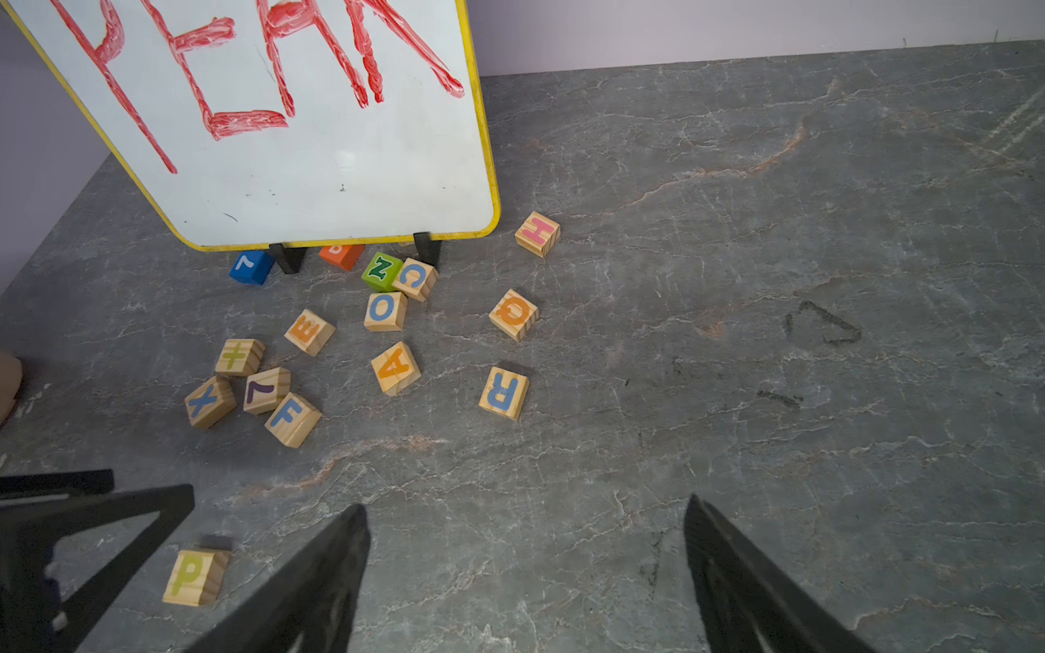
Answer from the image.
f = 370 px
Distance (the blue cube at pixel (252, 266), the plus-sign cube at pixel (241, 352)) ... 0.086 meters.
true width of the block at pixel (197, 574) ... 0.034 meters.
nearer the camera, the blue cube at pixel (252, 266) or the block at pixel (197, 574) ... The block.
the plus-sign cube at pixel (241, 352) observed depth ... 0.325 meters.
